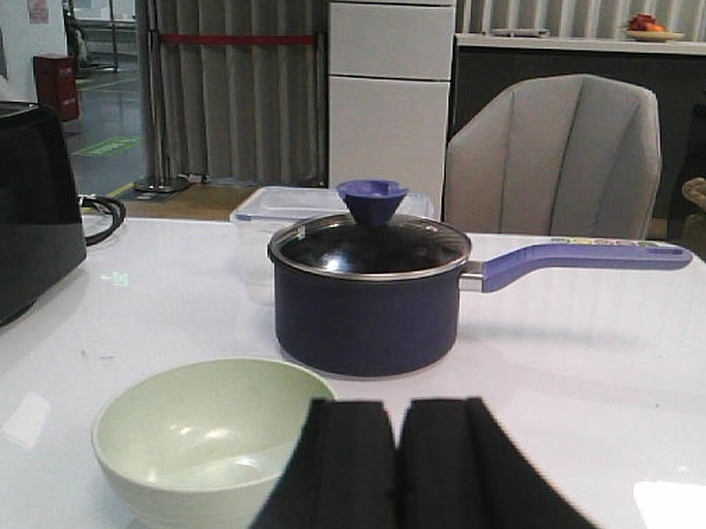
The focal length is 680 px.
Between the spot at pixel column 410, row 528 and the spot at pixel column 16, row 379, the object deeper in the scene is the spot at pixel column 16, row 379.
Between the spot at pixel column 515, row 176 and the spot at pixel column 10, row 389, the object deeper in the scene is the spot at pixel column 515, row 176.
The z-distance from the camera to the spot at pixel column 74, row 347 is 592mm.
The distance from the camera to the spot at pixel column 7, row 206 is 610mm.
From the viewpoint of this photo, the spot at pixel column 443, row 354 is 578mm away.
